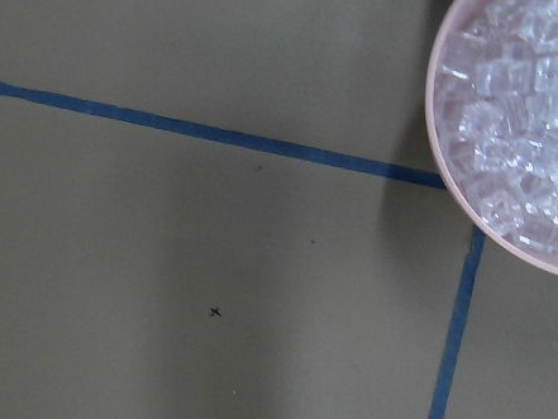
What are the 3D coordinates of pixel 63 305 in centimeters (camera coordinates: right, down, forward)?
(-15.6, 7.0, 42.2)

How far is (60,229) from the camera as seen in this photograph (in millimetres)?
425

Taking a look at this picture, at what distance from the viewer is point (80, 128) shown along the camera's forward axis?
1.403 feet

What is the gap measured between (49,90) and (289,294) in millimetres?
229

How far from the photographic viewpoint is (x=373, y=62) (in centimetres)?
41.8

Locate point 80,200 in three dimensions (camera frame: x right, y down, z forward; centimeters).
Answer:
(-14.5, -0.6, 42.5)

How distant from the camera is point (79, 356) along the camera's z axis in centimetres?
42.0

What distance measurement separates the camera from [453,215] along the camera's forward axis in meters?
0.411

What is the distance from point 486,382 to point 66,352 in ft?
0.983

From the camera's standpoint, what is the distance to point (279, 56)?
1.387ft

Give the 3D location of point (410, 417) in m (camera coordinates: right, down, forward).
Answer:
(0.092, 0.145, 0.406)

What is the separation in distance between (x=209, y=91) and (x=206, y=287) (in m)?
0.141

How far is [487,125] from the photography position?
13.93 inches

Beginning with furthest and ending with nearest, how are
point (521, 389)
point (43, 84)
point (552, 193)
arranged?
point (43, 84)
point (521, 389)
point (552, 193)

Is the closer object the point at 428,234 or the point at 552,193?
the point at 552,193

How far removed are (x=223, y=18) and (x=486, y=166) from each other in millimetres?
212

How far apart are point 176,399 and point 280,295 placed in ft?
0.346

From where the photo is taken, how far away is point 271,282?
416 mm

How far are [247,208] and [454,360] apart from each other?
18.0 centimetres

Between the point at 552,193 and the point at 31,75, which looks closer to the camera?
the point at 552,193

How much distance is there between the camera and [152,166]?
0.424 metres

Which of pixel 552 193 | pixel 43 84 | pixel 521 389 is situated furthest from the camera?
pixel 43 84
